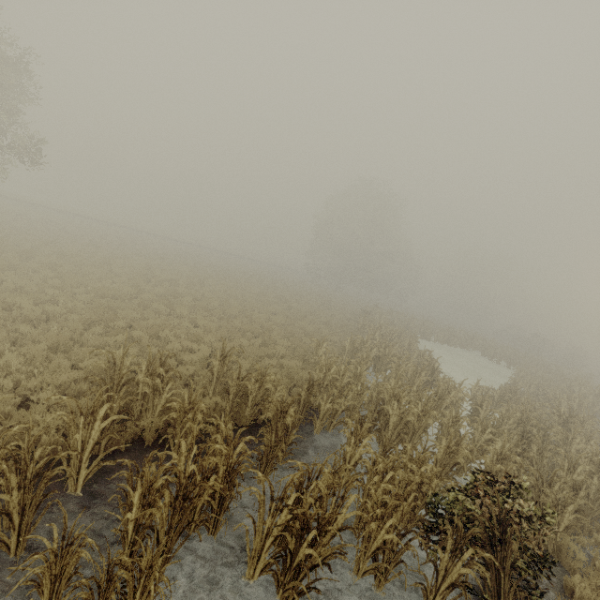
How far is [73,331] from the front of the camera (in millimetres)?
9641

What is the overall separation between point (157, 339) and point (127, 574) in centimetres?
865

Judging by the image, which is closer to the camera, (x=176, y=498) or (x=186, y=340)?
(x=176, y=498)

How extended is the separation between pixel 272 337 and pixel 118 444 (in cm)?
853

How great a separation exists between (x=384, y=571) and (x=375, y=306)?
1150 inches

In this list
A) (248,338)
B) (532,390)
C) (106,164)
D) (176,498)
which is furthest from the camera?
(106,164)

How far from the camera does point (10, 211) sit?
27.2 meters

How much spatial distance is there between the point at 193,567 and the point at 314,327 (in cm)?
1501

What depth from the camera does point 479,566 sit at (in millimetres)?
4938

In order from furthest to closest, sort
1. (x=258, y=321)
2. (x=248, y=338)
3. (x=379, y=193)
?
(x=379, y=193) > (x=258, y=321) > (x=248, y=338)

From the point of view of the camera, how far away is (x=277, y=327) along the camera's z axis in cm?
1653

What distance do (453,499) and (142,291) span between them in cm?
1659

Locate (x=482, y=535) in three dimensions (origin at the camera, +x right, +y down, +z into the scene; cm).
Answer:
(309, 400, 509)

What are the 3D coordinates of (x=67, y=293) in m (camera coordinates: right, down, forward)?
(-9.19, -0.24, 11.88)

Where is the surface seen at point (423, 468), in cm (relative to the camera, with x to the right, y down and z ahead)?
(256, 349, 622)

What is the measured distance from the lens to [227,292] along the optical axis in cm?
2208

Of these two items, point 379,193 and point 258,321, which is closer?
point 258,321

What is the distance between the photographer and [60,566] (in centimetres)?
340

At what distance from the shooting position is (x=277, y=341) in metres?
14.2

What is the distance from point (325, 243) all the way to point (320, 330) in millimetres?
28584

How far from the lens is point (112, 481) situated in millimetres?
5418
